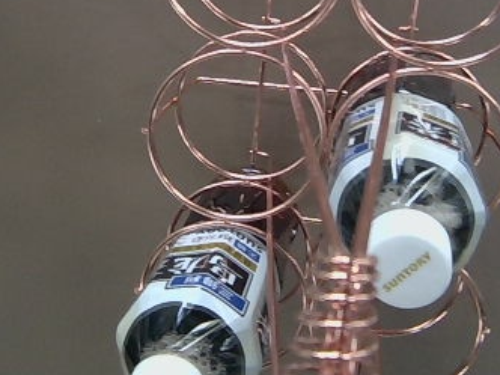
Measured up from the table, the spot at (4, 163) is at 0.0 centimeters.
